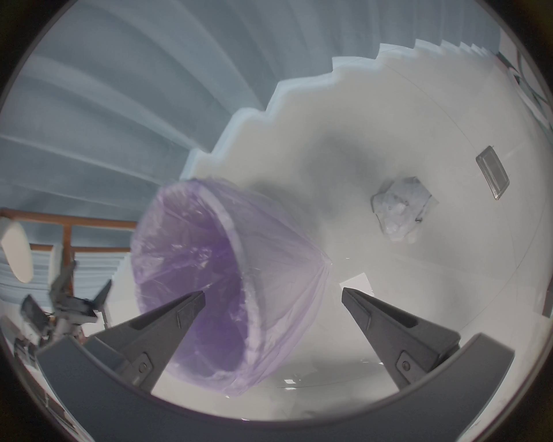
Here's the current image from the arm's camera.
Along the viewing direction, how far away is the spot at pixel 387,217? 9.0 in.
camera to the spot at pixel 164,208 distance pls 5.6 in.
distance camera the spot at pixel 350,197 11.3 in.
